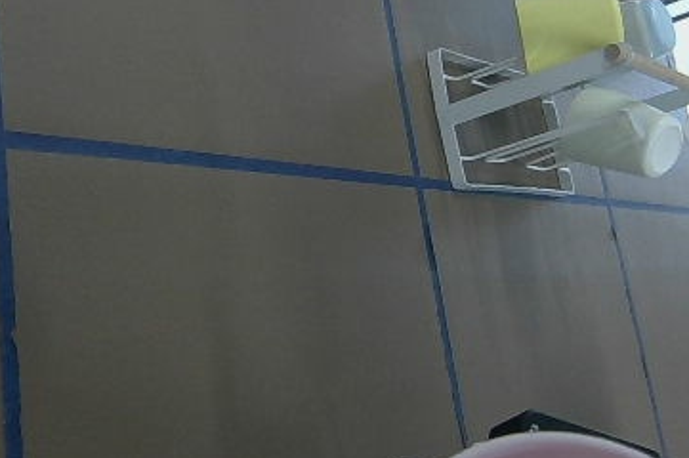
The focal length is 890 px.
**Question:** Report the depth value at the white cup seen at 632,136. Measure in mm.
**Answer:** 756 mm

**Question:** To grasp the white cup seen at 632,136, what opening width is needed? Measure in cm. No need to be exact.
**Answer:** 6 cm

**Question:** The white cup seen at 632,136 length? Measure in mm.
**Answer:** 100 mm

